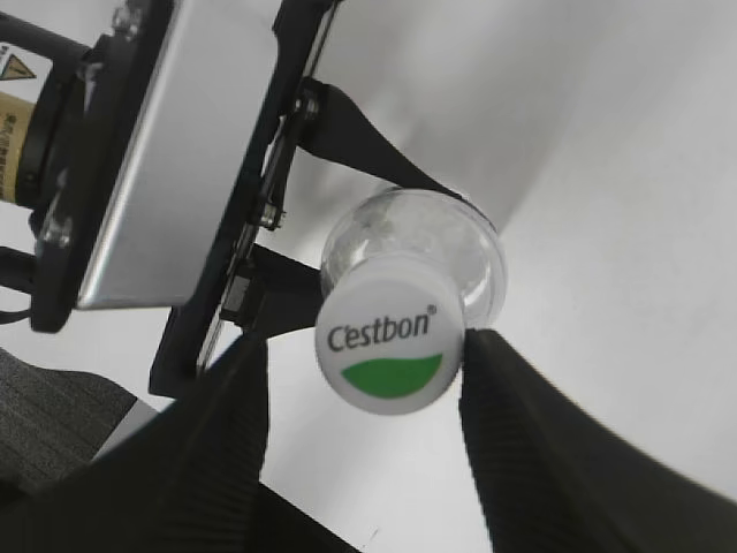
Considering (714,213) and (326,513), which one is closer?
(714,213)

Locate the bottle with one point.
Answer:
(430,230)

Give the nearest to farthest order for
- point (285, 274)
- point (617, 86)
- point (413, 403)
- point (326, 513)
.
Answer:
point (413, 403), point (285, 274), point (617, 86), point (326, 513)

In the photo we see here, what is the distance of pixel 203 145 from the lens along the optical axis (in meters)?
0.12

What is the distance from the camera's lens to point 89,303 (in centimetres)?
11.6

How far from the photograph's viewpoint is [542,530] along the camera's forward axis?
7.4cm

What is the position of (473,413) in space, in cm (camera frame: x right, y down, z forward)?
(2.0, 3.0, 10.9)

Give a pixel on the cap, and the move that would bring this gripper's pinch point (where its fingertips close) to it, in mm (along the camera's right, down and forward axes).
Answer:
(390,346), offset (5, -7, -7)

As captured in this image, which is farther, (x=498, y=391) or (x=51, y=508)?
(x=498, y=391)

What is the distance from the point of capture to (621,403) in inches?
11.15

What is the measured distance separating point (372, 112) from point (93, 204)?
185 mm

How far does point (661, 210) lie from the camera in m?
0.26

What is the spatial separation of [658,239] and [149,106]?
9.34 inches

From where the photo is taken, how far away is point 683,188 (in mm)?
261

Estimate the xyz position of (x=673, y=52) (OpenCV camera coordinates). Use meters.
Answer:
(0.133, -0.090, 0.252)

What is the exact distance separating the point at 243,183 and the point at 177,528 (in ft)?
0.39

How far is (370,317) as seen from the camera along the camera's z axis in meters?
0.11

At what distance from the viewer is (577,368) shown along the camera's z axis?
0.931ft

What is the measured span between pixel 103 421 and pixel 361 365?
1183mm
